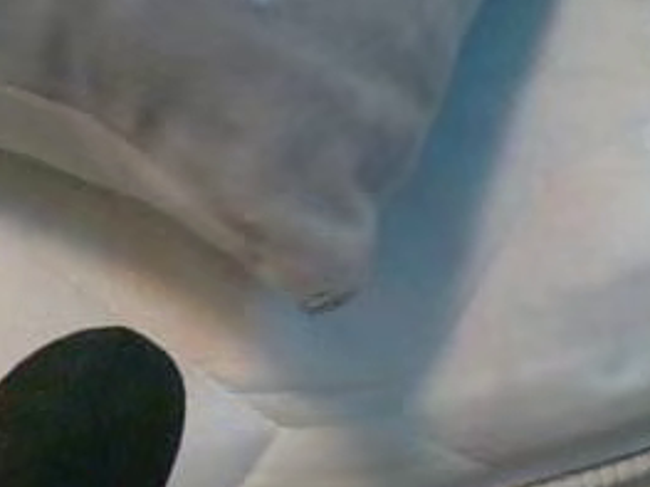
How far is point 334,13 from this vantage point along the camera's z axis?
0.20 meters

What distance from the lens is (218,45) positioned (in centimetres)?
19.4

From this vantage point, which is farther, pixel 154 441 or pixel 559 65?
pixel 559 65

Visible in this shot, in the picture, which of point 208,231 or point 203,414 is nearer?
point 208,231

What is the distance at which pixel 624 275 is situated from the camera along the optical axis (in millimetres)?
299

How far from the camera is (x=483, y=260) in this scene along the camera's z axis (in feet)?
0.98

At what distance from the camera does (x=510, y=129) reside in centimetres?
31.0

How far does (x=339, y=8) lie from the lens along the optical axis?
0.643 ft

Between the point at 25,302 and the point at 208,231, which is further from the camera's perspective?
the point at 25,302

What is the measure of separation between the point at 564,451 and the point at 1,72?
0.21 m

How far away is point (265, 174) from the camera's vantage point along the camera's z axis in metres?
0.20

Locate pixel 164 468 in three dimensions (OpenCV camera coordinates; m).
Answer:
(-0.015, 0.022, 0.096)

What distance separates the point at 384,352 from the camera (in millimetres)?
295

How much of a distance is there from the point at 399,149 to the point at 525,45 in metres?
0.13

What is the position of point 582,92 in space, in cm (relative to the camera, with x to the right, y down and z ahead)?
(8.0, -4.7, 31.3)

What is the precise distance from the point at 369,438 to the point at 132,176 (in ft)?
0.38

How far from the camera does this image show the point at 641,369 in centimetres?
30.8

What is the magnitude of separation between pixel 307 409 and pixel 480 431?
0.181 feet

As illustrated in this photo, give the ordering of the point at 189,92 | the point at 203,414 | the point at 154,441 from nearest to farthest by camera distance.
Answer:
the point at 154,441
the point at 189,92
the point at 203,414

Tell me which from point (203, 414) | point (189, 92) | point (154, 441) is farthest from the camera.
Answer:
point (203, 414)

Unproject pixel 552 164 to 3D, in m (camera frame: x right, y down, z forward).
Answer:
(0.069, -0.024, 0.305)

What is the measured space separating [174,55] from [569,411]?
17.8cm

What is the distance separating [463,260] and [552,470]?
8.8 centimetres
